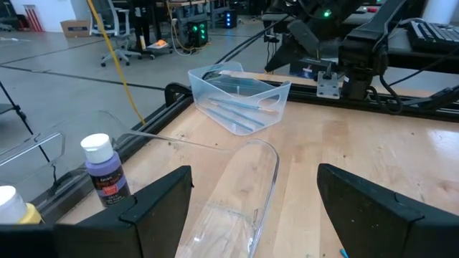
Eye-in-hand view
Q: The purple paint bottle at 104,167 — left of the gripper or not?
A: Yes
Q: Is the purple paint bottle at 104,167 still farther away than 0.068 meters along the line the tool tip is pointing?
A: Yes
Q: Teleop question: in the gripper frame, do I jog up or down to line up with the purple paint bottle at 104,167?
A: Down
